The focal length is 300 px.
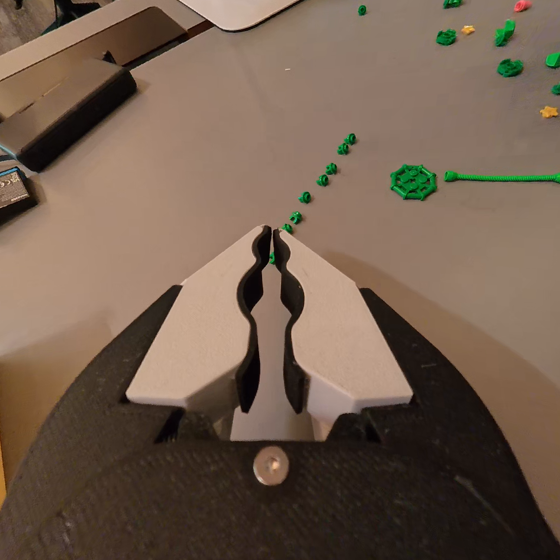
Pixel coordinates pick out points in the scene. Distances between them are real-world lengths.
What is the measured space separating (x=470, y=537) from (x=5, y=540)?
0.069 metres

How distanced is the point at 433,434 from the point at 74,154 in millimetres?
327

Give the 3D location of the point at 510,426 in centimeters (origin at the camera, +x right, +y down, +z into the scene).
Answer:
(10.4, 6.5, 14.2)

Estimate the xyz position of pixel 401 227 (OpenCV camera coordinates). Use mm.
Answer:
(76, -35, 188)

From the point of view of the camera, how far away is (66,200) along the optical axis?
0.777 ft

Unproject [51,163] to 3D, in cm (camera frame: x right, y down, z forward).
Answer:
(-20.6, -10.5, 25.8)

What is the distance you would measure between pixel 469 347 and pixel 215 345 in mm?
139

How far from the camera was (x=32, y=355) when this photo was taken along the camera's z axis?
0.612ft

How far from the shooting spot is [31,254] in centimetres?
21.9

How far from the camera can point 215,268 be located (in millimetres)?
104

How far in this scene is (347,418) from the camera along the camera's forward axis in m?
0.063

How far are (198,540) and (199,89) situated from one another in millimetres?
325

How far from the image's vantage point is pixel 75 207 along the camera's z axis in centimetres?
23.3

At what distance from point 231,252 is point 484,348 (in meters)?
0.136

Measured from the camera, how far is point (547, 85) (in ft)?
0.713

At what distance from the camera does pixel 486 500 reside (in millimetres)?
52

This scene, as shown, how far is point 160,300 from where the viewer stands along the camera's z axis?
9.1 centimetres

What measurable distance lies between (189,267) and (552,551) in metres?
0.187
